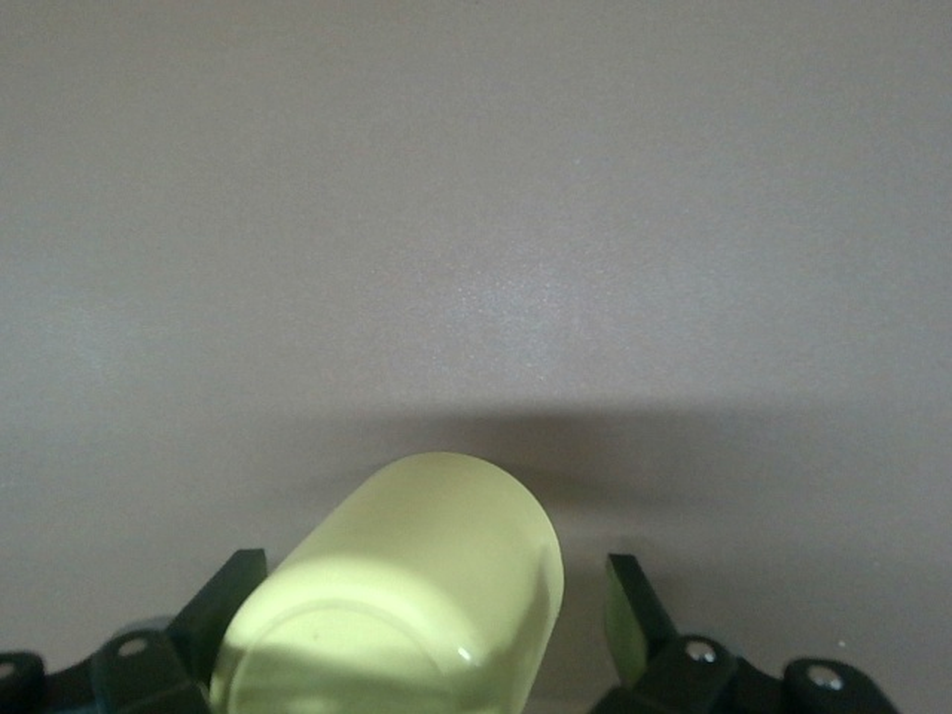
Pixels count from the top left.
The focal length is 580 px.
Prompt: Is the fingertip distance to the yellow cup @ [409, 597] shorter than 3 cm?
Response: No.

